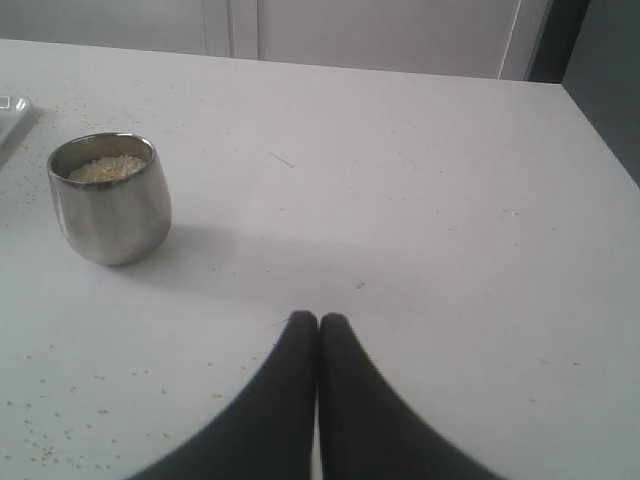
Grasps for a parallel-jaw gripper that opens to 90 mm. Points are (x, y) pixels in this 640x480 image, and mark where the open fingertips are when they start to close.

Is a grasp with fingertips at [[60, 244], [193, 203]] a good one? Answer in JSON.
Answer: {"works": false, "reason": "slips"}

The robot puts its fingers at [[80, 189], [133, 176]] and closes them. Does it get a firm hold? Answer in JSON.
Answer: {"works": false, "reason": "too_narrow"}

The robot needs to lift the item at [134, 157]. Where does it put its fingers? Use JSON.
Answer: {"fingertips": [[40, 210], [177, 184]]}

